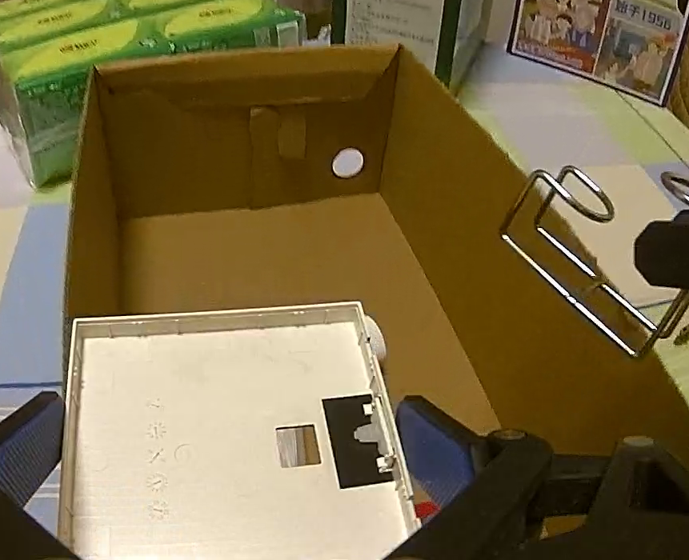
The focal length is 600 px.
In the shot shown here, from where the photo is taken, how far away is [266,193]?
43.9 centimetres

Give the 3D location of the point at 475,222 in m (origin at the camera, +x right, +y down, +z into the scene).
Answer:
(0.076, -0.032, 0.337)

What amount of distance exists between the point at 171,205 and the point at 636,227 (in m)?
0.397

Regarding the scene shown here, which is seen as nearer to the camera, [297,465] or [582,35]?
[297,465]

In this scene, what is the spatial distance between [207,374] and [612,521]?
0.376 ft

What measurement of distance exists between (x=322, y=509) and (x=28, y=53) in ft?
1.445

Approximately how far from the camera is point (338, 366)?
0.539 ft

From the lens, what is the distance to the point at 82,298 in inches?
8.87

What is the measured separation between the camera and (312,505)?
13.7 cm

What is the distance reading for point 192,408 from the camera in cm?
15.1

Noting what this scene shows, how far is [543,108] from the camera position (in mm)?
628

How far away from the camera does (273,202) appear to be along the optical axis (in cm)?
44.7

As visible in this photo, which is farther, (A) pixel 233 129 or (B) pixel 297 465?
(A) pixel 233 129

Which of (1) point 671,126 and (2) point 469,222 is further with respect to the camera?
(1) point 671,126

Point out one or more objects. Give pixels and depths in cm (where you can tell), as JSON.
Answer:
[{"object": "wire rack", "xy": [562, 252]}, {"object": "open brown cardboard box", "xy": [479, 181], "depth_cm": 32.6}, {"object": "flat white plastic panel", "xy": [224, 421], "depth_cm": 14.9}]

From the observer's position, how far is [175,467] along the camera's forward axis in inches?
5.49

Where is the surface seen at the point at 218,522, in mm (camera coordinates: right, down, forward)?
(-28, 58, 132)

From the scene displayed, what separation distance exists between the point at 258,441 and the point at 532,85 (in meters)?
0.637
